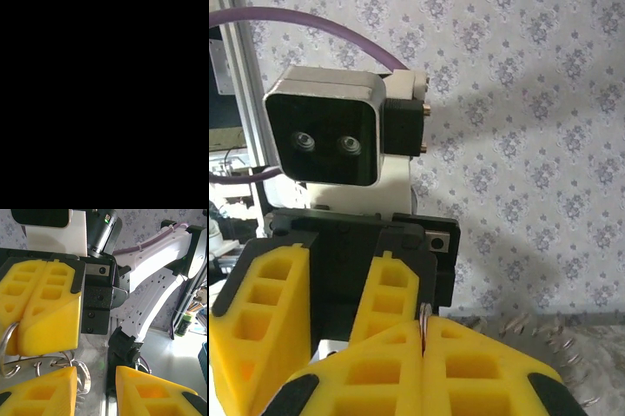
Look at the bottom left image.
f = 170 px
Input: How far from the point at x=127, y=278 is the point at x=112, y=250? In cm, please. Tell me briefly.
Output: Around 6.0 centimeters.
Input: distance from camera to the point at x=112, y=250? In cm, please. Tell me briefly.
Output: Roughly 24.0 centimeters from the viewpoint.
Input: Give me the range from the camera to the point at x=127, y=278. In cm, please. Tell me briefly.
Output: About 28.3 centimeters.
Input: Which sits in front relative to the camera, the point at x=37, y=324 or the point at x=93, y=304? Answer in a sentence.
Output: The point at x=37, y=324 is closest.
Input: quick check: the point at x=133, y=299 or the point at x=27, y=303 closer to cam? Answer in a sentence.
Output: The point at x=27, y=303 is closest.
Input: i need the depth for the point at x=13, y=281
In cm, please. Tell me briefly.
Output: About 8.9 centimeters from the camera.
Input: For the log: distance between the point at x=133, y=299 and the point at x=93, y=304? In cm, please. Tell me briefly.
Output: approx 63.6 centimeters
